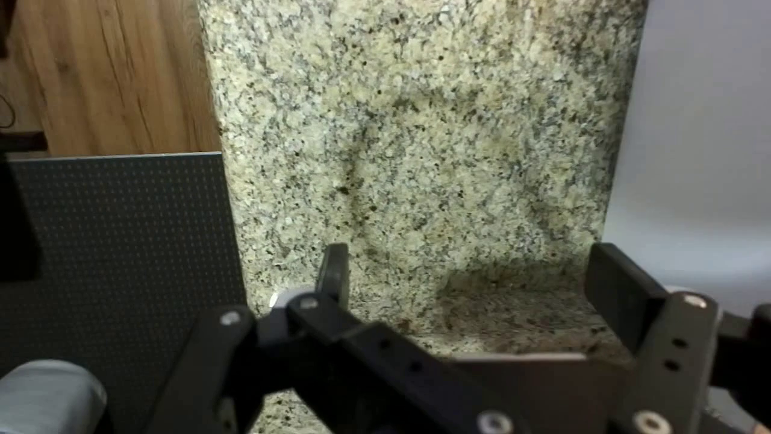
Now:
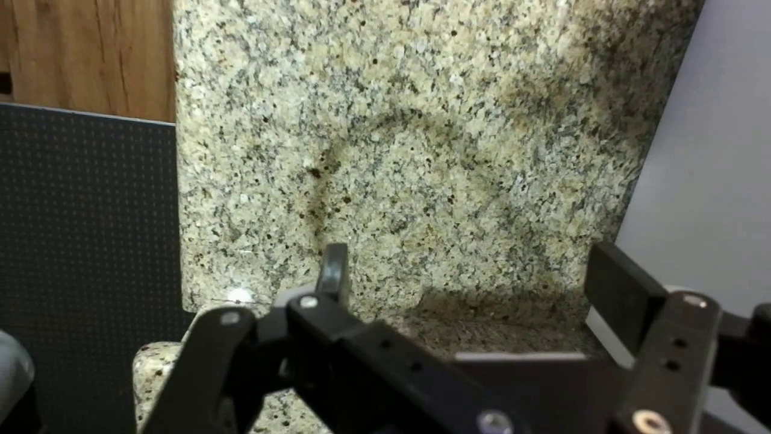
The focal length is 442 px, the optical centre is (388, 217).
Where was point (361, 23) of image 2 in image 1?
[363, 63]
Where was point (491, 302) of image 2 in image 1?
[509, 275]
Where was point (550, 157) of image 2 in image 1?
[539, 145]
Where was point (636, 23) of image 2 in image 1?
[594, 23]
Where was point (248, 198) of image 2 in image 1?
[292, 220]
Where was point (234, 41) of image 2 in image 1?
[263, 96]
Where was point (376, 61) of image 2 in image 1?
[380, 92]
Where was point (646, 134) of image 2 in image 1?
[619, 113]
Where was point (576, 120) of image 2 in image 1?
[556, 111]
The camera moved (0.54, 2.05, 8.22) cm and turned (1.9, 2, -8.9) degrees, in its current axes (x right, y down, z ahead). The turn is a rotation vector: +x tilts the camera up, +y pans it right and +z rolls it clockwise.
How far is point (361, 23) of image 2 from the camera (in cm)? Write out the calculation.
Match in image 1: (363, 63)
Lens distortion: small
With the camera's turn undone = (363, 63) rotated by (-1.9, -2, 8.9) degrees = (371, 76)
Disparity in y = 76 - 23 = 53 px
Pixels from centre = 76 - 217 = -141 px
Depth = (focal length * move down - pixels from centre * move ahead) / disparity = (442 * 2.05 - (-141) * 8.22) / 53 = (906.1 - (-1159.02)) / 53 = 2065.12 / 53 = 39.0 cm
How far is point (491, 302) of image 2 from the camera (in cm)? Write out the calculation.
Match in image 1: (509, 275)
Lens distortion: small
With the camera's turn undone = (509, 275) rotated by (-1.9, -2, 8.9) degrees = (482, 306)
Disparity in x = 482 - 491 = -9 px, too small to triangulate
Estimated depth ~ 50.4 cm
